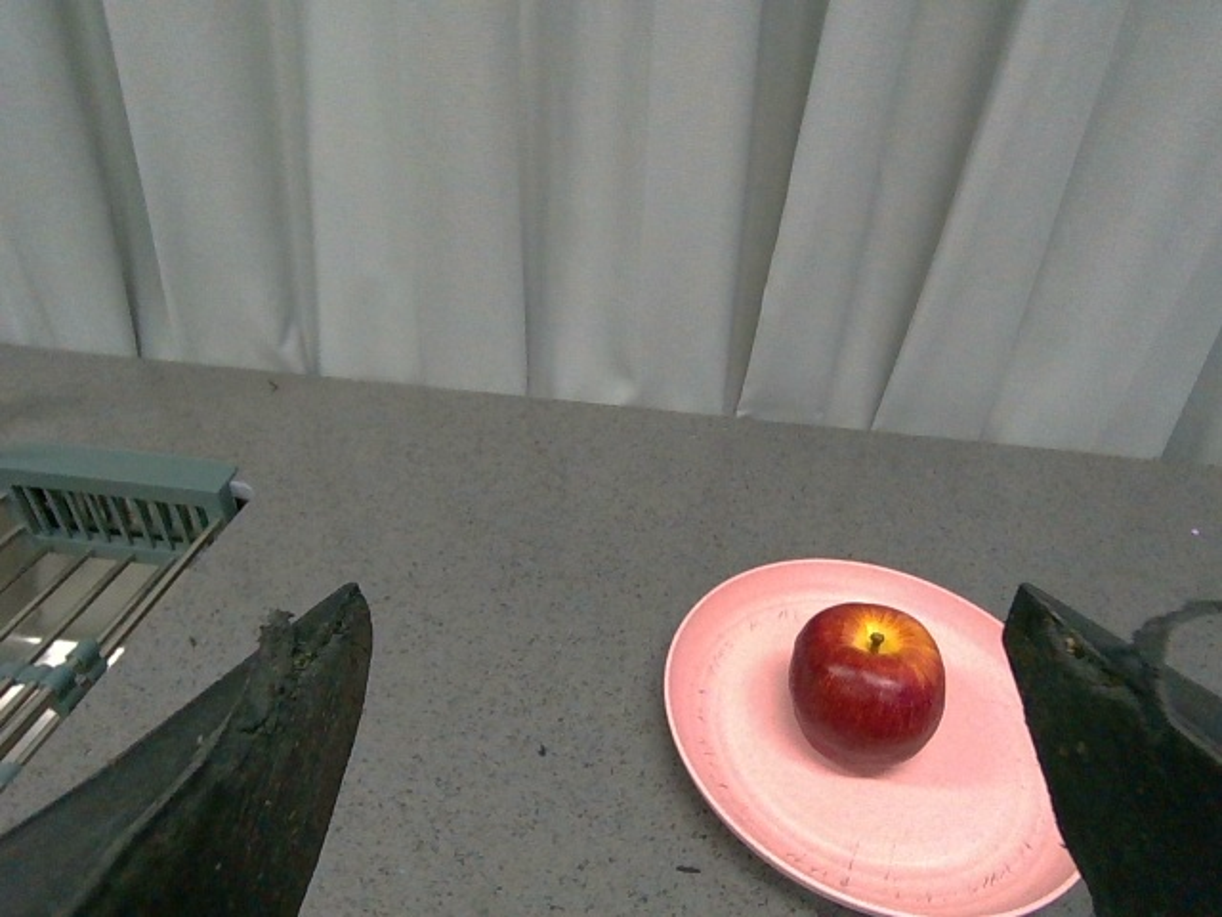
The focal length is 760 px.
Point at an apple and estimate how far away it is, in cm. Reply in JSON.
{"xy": [867, 673], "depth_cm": 36.7}
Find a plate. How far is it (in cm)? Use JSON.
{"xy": [948, 835], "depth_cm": 37.4}
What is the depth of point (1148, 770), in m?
0.07
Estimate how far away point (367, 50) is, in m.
0.59
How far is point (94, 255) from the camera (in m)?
0.72
